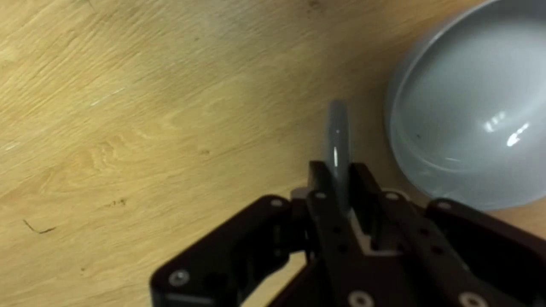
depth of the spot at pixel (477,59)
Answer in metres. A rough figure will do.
0.29 m
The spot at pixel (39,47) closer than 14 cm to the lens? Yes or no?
No
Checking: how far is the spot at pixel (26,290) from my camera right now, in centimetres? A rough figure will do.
46 cm
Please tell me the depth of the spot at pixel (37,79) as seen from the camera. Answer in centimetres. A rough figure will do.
32 cm
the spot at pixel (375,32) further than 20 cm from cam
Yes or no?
Yes
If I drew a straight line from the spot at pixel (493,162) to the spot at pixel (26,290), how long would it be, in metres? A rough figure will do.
0.63 m
